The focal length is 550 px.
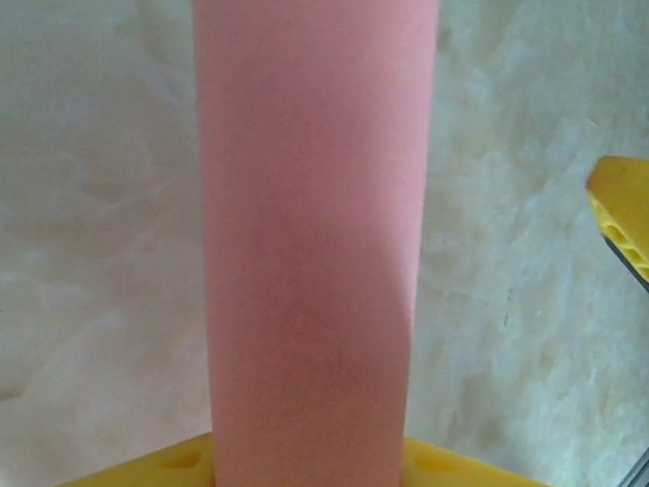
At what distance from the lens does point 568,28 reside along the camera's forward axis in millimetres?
315

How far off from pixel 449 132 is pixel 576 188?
0.145m

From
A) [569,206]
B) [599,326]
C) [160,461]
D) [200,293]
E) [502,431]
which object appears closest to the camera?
[160,461]

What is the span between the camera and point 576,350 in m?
0.384

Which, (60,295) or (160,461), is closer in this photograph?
(160,461)

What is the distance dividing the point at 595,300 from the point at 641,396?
0.583 feet

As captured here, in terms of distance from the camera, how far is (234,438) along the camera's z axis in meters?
0.065

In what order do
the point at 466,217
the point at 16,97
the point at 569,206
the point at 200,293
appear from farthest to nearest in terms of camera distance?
1. the point at 569,206
2. the point at 466,217
3. the point at 200,293
4. the point at 16,97

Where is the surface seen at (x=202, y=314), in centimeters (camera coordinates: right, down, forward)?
(-3.8, 2.2, 17.0)

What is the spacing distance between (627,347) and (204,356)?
0.410m

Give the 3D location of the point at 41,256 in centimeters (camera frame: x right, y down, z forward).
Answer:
(-7.1, 0.3, 13.4)

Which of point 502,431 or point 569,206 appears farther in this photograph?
point 569,206

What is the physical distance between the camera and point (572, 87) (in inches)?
12.94

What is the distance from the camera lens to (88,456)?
14.8 cm

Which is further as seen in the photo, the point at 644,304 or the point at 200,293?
the point at 644,304

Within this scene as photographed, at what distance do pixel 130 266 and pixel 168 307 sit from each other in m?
0.017

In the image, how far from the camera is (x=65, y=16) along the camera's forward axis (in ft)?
0.434

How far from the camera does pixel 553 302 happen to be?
0.346 meters

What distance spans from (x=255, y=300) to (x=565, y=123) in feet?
1.029

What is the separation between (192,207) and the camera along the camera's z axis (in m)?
0.163

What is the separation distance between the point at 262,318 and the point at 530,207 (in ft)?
0.910

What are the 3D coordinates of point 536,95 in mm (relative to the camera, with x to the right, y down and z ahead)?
(113, -79, 299)

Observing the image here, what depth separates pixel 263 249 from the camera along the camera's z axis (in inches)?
2.37
